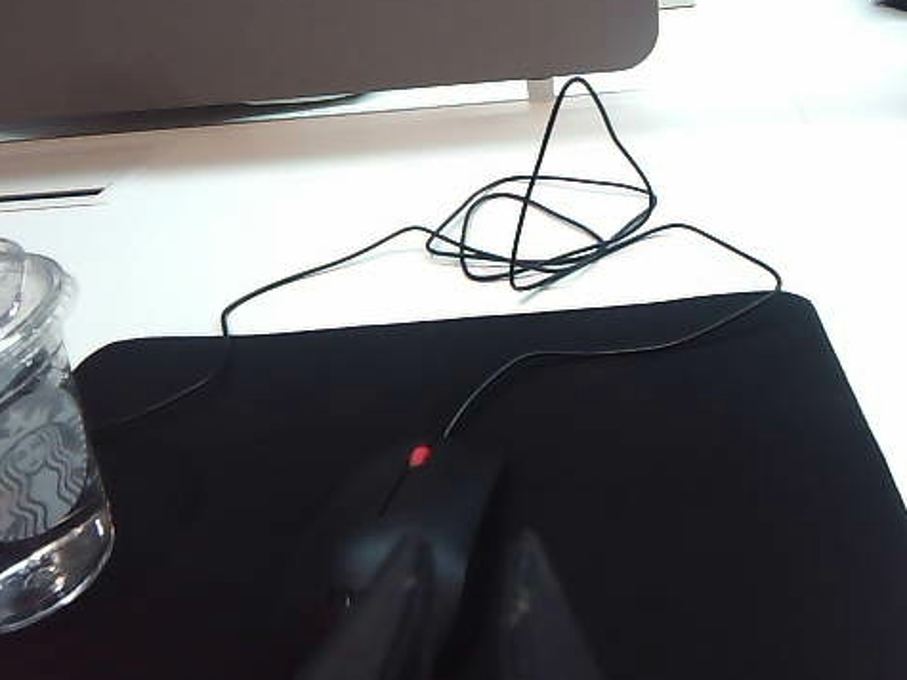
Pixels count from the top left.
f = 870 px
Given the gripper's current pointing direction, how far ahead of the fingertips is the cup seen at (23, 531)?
12.1 centimeters

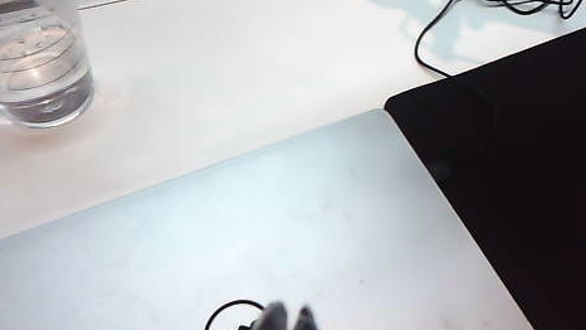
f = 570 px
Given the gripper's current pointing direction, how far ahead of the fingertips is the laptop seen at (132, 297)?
17.3 centimeters

